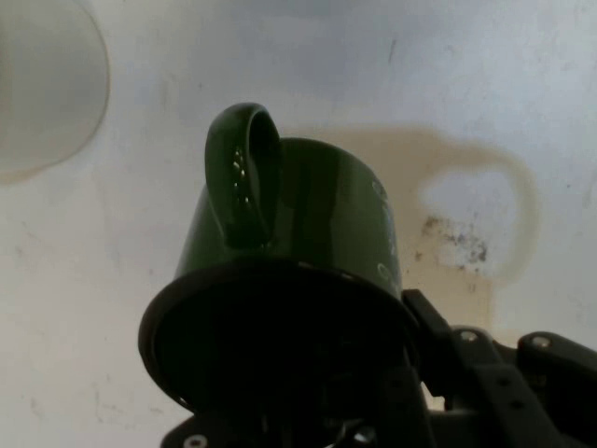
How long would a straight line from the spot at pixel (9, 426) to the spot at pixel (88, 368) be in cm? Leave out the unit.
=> 7.2
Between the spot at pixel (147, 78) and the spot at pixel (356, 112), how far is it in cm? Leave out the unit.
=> 11.3
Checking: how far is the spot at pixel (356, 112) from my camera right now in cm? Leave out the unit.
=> 28.4
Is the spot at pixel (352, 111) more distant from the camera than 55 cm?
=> no
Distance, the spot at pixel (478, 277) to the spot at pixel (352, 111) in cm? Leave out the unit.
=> 10.6
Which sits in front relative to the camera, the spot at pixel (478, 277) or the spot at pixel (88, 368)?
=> spot at pixel (478, 277)
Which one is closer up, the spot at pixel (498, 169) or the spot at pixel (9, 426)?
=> spot at pixel (498, 169)
